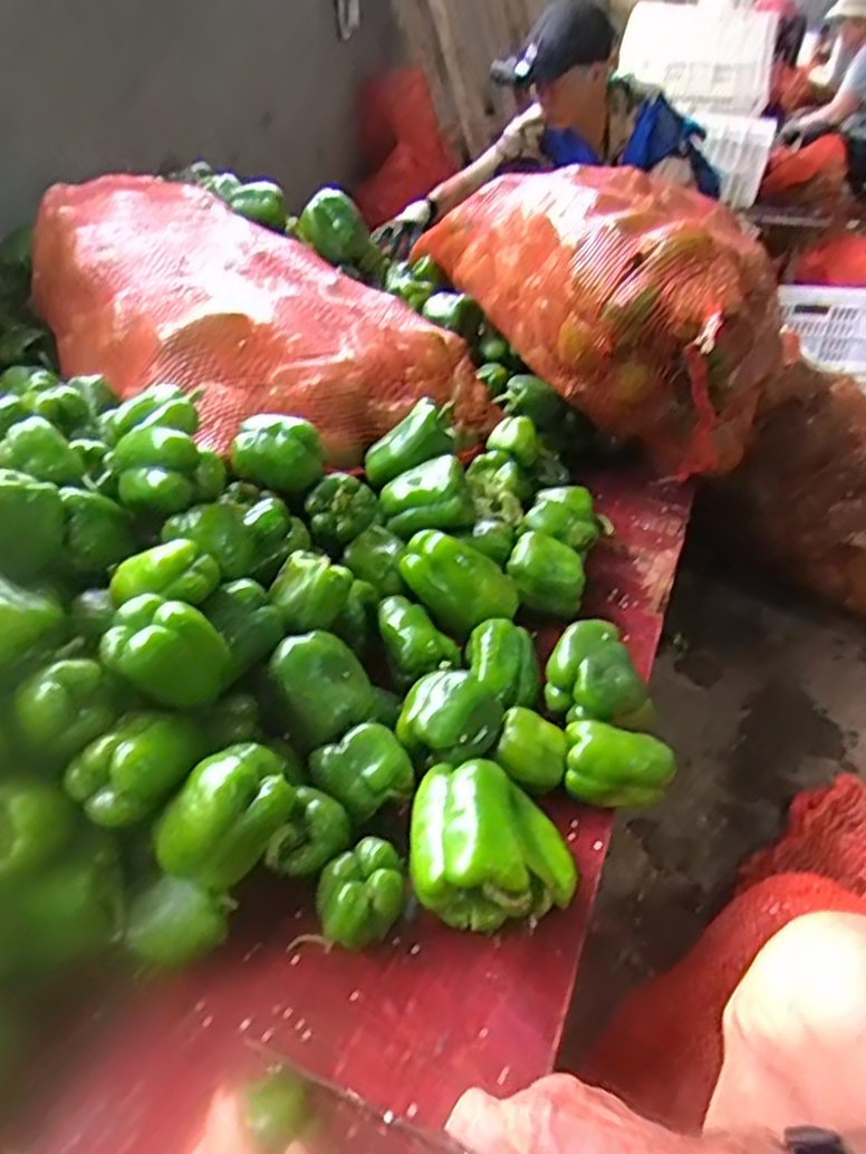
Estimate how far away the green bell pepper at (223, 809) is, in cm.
52.2
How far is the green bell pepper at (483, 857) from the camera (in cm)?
59.2
